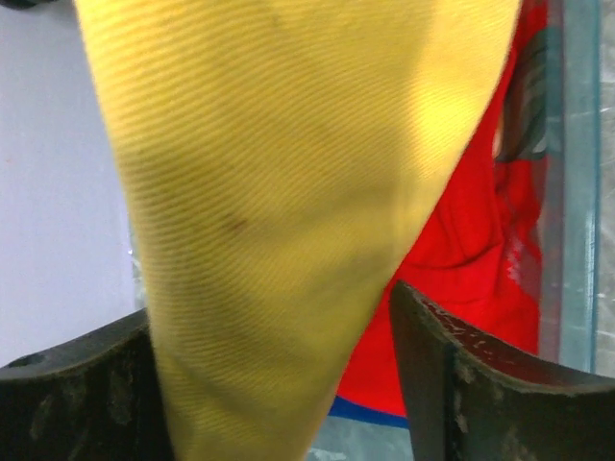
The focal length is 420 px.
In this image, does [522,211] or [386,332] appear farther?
[386,332]

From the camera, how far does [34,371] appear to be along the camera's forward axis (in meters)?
0.065

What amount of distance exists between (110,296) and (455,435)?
40.8 centimetres

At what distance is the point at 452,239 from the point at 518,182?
46 mm

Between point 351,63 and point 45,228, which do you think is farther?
point 45,228

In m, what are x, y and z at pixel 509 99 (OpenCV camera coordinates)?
(0.108, -0.070, 0.218)

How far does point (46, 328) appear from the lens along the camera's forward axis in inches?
14.14

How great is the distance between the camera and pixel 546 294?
198 mm

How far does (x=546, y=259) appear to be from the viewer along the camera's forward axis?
0.659 ft

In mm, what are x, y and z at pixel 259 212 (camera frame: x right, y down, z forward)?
(-9, -3, 76)

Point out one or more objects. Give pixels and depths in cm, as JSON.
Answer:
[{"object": "red cloth", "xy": [473, 239], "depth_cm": 22.9}, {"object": "yellow cloth", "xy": [277, 192], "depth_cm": 7.7}, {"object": "teal tray", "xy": [576, 144], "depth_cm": 17.5}]

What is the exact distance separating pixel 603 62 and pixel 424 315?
23.1 cm

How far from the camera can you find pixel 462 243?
0.759 ft

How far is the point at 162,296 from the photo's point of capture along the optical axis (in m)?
0.079

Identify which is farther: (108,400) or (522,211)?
(522,211)

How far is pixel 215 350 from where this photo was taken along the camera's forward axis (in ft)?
0.277

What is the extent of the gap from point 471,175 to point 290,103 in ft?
0.603

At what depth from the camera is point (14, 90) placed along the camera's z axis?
0.358m
